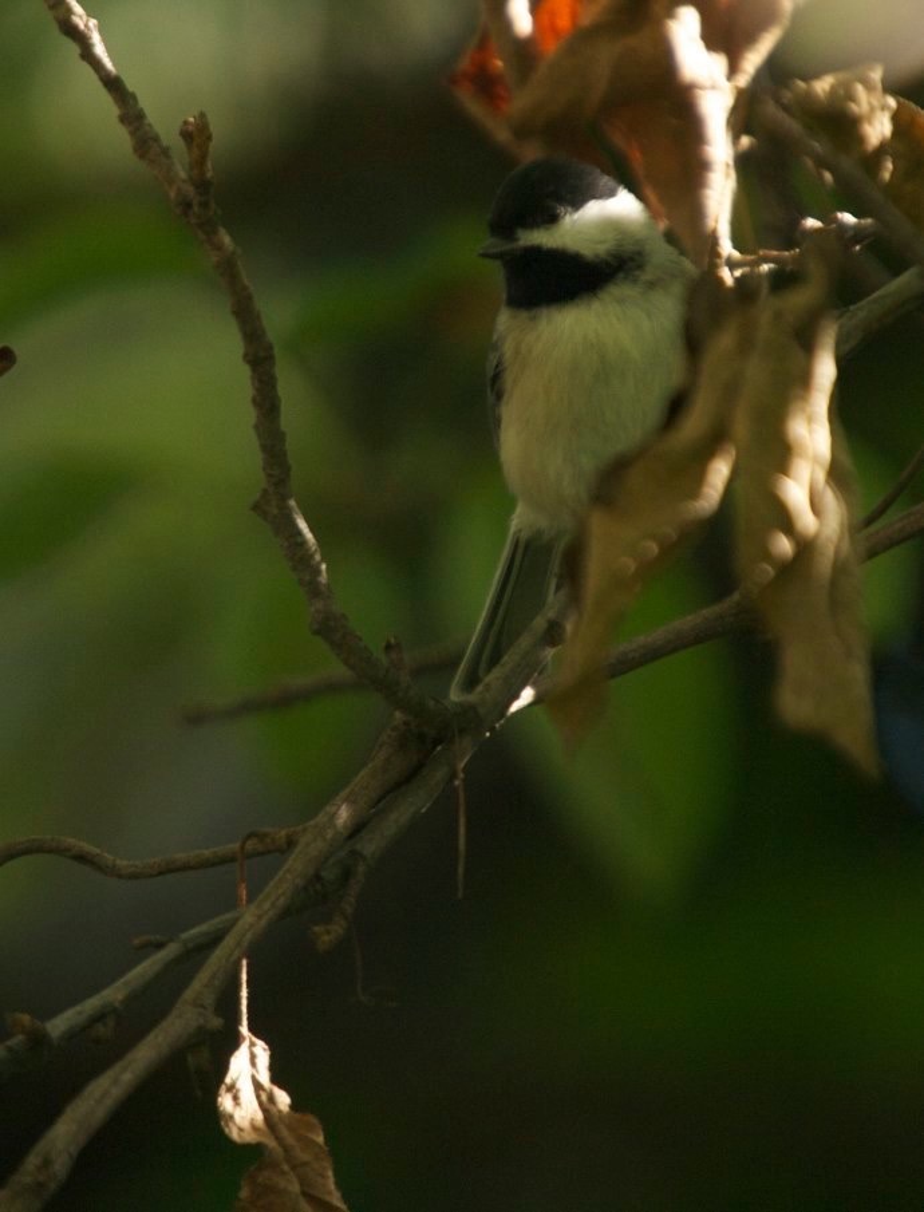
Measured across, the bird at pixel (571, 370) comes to 4.0 centimetres.
